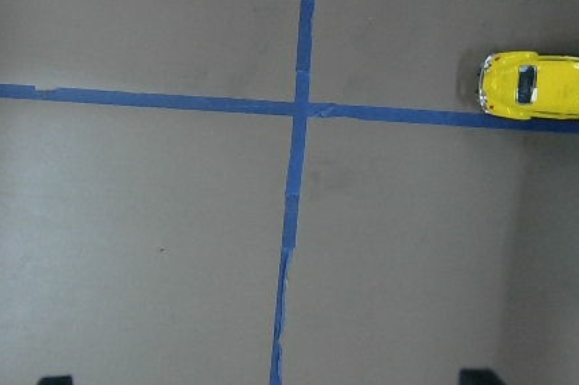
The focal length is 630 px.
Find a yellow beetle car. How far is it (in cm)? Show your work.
Pixel: (525, 84)
Edge pixels: (557, 118), (560, 56)
Apparent size = sqrt((560 - 557)**2 + (118 - 56)**2) = 62 px
Physical size ~ 4.2 cm
Depth = focal length * physical size / apparent size = 630 * 4.2 / 62 = 42.7 cm
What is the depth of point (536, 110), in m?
0.42
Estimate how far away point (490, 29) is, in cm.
44.2
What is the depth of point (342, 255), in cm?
46.3
